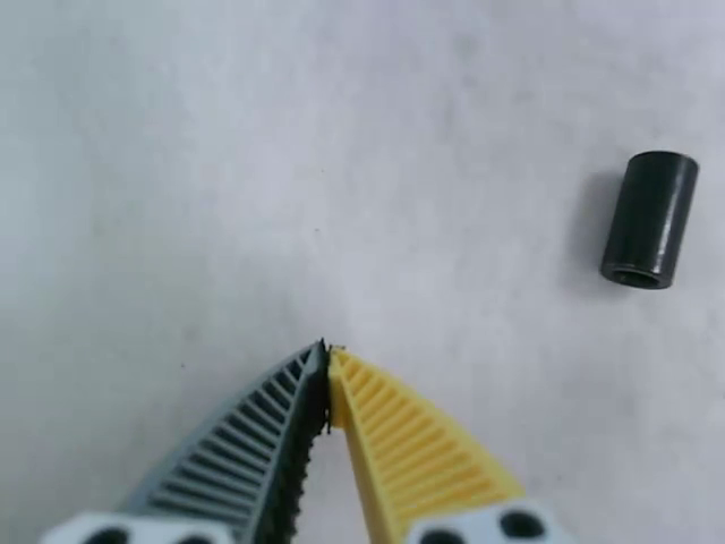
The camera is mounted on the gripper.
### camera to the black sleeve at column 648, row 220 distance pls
13.5 cm

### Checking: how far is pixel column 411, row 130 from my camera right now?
15.7 cm

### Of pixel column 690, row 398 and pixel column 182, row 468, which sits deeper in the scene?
Pixel column 690, row 398

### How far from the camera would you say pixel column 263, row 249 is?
15.3 cm

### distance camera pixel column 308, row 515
13.9 cm

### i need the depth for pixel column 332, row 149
15.7 cm

